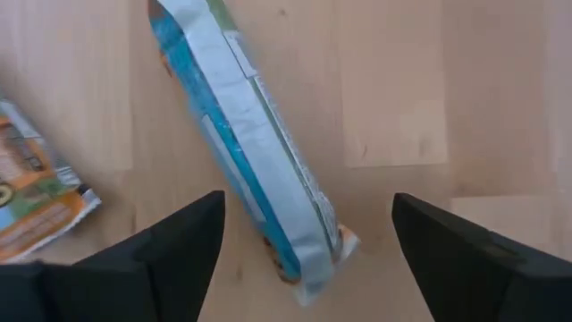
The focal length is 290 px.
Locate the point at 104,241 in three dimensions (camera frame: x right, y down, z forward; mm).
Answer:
(-84, 38, 134)

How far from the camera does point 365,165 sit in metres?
0.133

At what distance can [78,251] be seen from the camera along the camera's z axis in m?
0.134

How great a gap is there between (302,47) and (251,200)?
76mm

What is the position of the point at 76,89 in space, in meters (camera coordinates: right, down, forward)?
(-0.100, -0.034, 0.137)

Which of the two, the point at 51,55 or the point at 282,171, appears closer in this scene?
the point at 282,171

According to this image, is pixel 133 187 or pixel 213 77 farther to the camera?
pixel 133 187

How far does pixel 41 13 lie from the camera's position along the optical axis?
13.9 centimetres

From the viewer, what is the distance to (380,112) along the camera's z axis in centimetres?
13.4

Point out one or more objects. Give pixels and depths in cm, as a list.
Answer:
- bar (241, 147): 10.7 cm

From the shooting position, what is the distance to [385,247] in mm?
131

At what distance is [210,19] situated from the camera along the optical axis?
112 millimetres

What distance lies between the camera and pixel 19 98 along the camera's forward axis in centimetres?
13.7

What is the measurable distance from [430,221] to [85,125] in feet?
0.493

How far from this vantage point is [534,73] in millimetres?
135

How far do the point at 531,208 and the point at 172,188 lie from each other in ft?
0.541

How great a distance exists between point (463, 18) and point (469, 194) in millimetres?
83
